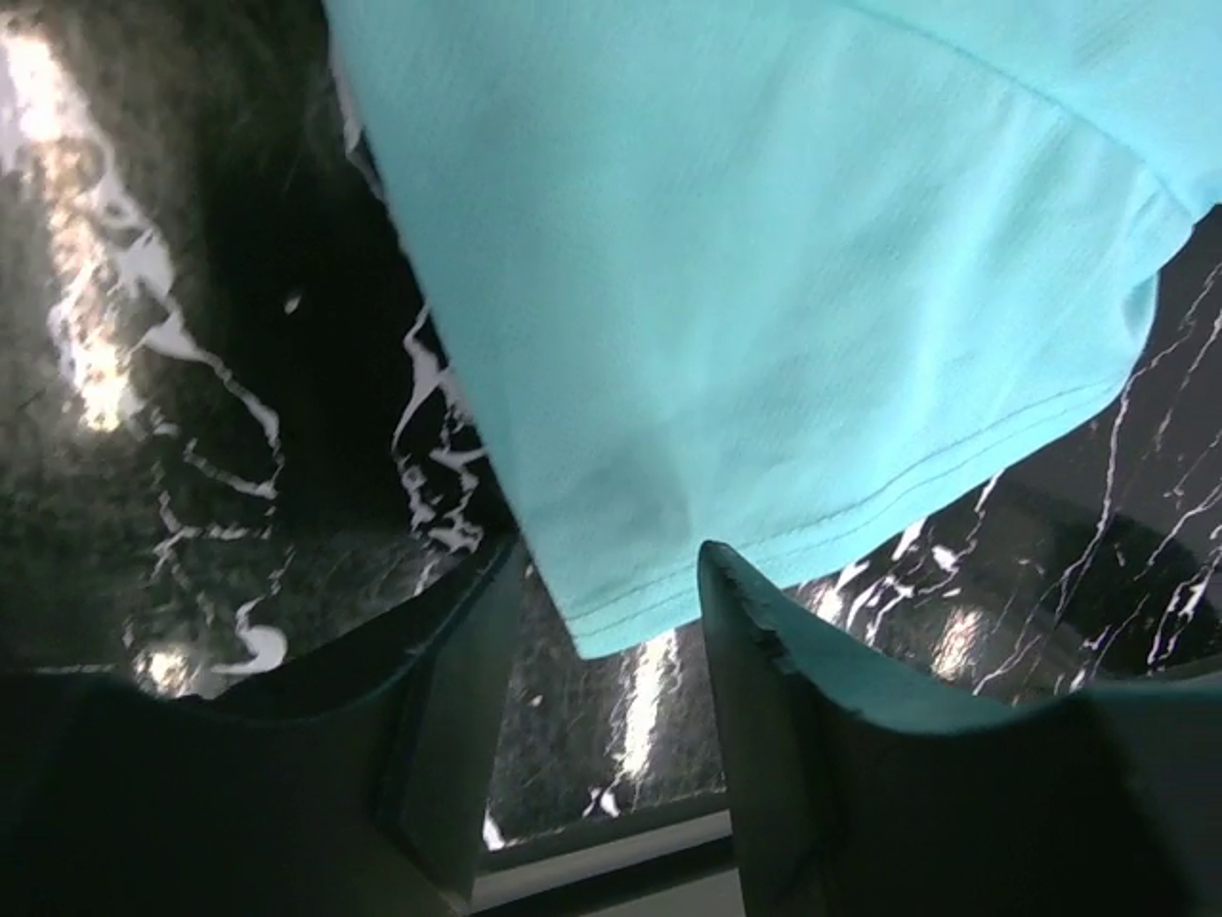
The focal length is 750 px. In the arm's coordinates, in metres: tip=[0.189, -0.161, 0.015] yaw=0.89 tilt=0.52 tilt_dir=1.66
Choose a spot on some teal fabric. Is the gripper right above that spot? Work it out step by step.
Teal fabric: at (774, 268)
Going straight down, the gripper lands at: (593, 545)
Error right in the image ≈ 0.035 m
Error up in the image ≈ 0.055 m
Image right, in the arm's axes = (cos(yaw), sin(yaw)) = (cos(0.89), sin(0.89)) = (0.629, 0.777)
Image up, in the arm's axes = (-sin(yaw), cos(yaw)) = (-0.777, 0.629)
Move = error right * image right + error up * image up = 0.035 * (0.629, 0.777) + 0.055 * (-0.777, 0.629) = (-0.021, 0.062) m
New position = tip + move = (0.189, -0.161) + (-0.021, 0.062) = (0.168, -0.099) m
Distance to move = sqrt((-0.021)^2 + 0.062^2) = 0.065 m
Lined up (within 0.02 m)? 0.065 >= 0.02, so no
